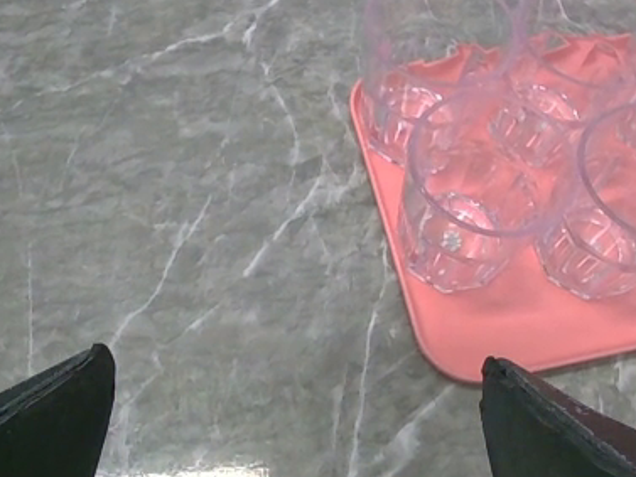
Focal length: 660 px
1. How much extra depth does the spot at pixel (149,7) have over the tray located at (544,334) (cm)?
Seen from the camera, the spot at pixel (149,7) lies further off than the tray located at (544,334) by about 10.2 cm.
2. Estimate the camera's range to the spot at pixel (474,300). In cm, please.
Measured from the camera, the spot at pixel (474,300) is 38.6 cm away.
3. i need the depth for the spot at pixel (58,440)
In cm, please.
In this image, the depth of the spot at pixel (58,440) is roughly 11.7 cm.
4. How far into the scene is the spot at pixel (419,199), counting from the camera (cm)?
Measured from the camera, the spot at pixel (419,199) is 35.6 cm away.
